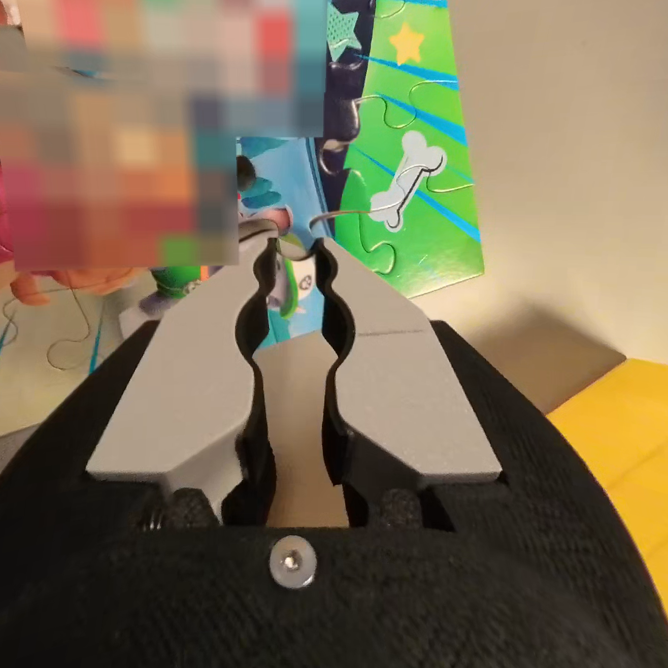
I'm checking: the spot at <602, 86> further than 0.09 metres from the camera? yes
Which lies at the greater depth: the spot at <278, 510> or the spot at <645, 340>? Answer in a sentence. When the spot at <278, 510> and the spot at <645, 340> are compared by camera distance, the farther is the spot at <645, 340>.
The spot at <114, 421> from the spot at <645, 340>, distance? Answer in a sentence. The estimated distance from the spot at <645, 340> to the spot at <114, 421> is 0.29 metres.
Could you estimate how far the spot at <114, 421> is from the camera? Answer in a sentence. The distance from the camera to the spot at <114, 421> is 0.07 metres.
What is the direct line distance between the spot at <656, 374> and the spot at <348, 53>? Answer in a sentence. The distance of the spot at <656, 374> from the spot at <348, 53> is about 0.22 metres.
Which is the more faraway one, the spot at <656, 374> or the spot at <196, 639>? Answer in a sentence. Comparing the spot at <196, 639> and the spot at <656, 374>, the more distant object is the spot at <656, 374>.
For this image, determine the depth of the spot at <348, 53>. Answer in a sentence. The spot at <348, 53> is at a depth of 0.15 metres.
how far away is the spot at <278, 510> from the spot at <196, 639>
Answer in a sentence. Taking depth into account, the spot at <196, 639> and the spot at <278, 510> are 0.15 metres apart.
